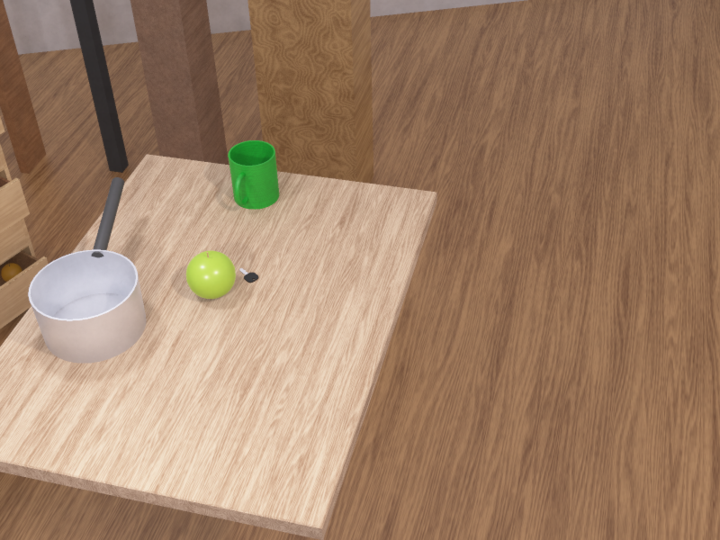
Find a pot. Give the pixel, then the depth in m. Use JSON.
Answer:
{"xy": [90, 295], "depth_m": 1.655}

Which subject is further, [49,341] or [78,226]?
[78,226]

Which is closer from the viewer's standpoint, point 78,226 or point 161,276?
point 161,276

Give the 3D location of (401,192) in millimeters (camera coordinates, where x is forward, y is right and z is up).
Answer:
(1865, 80, 149)

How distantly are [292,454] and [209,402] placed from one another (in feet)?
0.54

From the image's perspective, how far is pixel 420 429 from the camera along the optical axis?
2586mm

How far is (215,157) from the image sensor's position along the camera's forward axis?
340.3 cm

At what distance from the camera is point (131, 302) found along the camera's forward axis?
1.53 m

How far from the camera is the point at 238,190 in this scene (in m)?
1.77

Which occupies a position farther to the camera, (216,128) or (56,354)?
(216,128)

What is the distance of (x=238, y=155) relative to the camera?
1.84 meters

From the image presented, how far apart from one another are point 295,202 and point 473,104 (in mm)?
2132

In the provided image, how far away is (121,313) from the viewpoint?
1510 mm

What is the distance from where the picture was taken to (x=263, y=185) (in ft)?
5.93

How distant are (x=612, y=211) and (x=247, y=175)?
6.032 feet

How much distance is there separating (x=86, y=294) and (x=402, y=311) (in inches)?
55.75

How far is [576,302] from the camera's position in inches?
116.01

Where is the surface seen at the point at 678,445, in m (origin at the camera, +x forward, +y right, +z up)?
(2.522, 0.824, -0.456)
